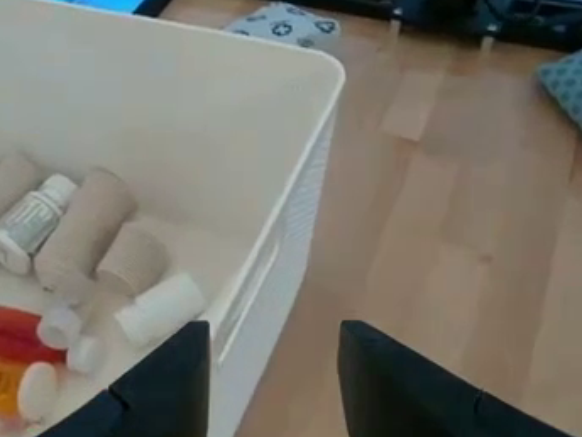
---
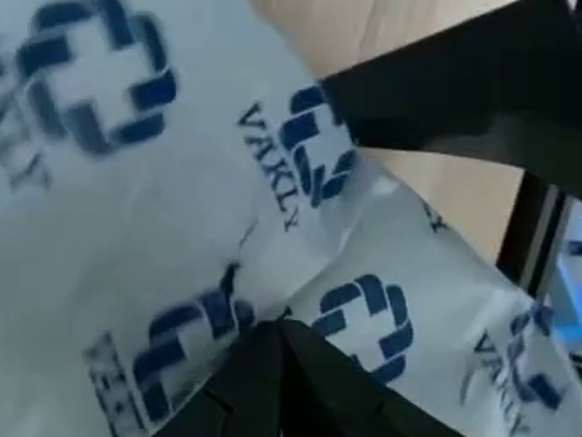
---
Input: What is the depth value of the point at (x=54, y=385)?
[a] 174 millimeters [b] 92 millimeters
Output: b
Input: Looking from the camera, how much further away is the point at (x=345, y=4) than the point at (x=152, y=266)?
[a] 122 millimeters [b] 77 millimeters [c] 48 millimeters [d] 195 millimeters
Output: c
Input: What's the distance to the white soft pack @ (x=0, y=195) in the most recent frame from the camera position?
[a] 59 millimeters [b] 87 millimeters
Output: b
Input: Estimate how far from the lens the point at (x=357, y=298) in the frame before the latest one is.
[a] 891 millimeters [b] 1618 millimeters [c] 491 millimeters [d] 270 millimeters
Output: c
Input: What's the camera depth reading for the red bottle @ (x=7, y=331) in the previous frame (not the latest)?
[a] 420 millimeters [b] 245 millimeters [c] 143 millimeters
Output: a
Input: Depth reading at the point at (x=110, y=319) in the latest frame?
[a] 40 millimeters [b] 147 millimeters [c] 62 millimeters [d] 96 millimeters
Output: d
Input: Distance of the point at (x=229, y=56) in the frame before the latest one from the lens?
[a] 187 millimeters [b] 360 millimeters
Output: b
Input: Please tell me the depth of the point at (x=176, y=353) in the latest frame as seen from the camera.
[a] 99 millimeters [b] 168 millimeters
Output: a
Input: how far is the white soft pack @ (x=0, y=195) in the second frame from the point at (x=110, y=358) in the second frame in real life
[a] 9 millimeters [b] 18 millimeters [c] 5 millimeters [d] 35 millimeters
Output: d
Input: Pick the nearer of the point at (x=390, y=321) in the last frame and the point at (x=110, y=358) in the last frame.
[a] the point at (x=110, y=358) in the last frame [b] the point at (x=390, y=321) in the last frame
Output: a
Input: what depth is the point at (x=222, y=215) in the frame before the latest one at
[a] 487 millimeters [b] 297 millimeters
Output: a
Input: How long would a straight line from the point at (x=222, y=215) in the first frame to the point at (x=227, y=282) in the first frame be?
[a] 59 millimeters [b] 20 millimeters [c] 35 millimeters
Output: a
